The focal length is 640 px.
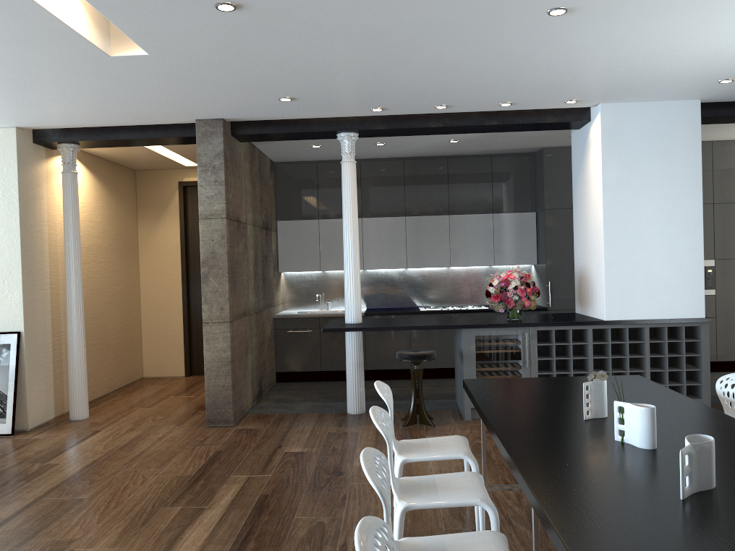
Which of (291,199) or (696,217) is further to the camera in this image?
(291,199)

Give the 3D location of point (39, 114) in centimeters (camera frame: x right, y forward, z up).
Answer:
(-298, 583, 146)

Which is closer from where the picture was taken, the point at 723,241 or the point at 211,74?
the point at 211,74

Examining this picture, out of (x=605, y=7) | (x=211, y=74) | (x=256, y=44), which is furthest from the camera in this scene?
(x=211, y=74)

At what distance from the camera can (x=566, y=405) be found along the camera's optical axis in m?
3.54

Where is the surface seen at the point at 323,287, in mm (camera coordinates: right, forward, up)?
(-632, 9266, -172)

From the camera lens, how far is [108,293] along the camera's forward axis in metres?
8.23

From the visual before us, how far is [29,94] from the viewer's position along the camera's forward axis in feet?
17.0

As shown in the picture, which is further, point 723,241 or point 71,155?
point 723,241

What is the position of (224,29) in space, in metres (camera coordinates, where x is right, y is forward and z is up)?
(-0.87, 3.90, 1.50)

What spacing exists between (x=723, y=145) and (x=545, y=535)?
6.65m

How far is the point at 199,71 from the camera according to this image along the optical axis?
4.71 metres

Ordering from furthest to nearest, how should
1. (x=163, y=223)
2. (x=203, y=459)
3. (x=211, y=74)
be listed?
(x=163, y=223) → (x=203, y=459) → (x=211, y=74)

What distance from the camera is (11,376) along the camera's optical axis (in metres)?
6.24

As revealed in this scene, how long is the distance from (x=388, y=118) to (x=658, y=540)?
17.1 ft

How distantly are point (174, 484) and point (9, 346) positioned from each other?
9.27 ft

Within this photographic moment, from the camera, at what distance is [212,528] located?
3806 mm

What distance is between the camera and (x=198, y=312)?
9301 mm

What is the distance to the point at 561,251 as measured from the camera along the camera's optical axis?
835cm

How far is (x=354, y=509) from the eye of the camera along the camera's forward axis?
159 inches

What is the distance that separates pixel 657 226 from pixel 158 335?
6.71m

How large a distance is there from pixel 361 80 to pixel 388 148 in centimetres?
305

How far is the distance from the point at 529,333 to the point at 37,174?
526 cm
